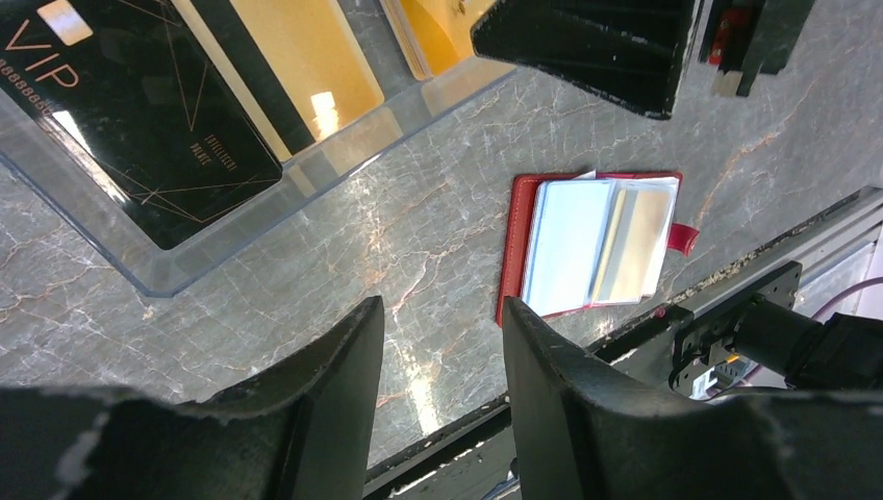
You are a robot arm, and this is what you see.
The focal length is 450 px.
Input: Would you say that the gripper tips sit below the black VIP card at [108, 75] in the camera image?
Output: yes
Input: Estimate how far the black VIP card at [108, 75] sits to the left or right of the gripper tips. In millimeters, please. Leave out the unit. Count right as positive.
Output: -109
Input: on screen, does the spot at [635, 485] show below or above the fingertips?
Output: below
